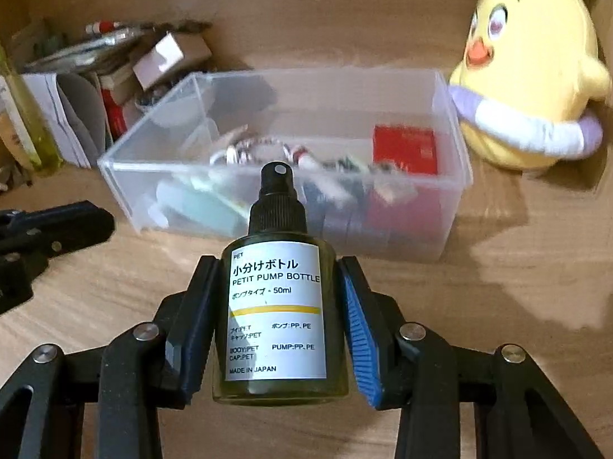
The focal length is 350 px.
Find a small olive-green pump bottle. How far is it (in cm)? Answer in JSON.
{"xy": [280, 331], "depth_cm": 8.6}
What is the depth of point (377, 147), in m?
0.29
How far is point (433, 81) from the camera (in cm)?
28.8
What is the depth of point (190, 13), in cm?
39.8
